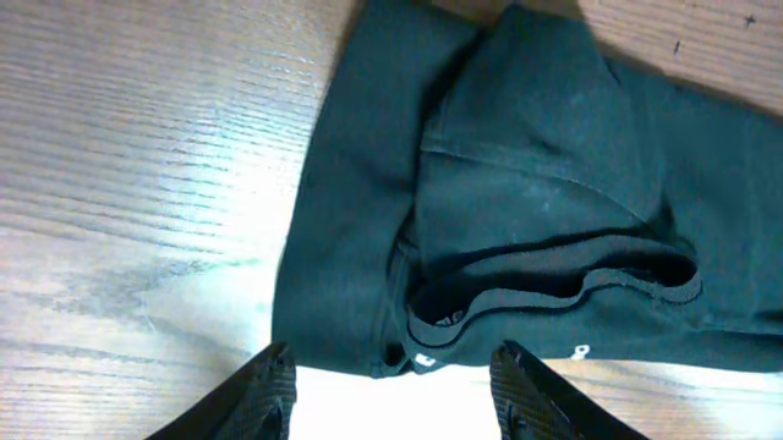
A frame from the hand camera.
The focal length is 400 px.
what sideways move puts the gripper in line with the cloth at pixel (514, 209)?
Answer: 0.058 meters right
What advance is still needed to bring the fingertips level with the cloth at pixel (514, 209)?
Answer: 0.104 meters
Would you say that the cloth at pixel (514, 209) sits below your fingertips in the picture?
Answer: no
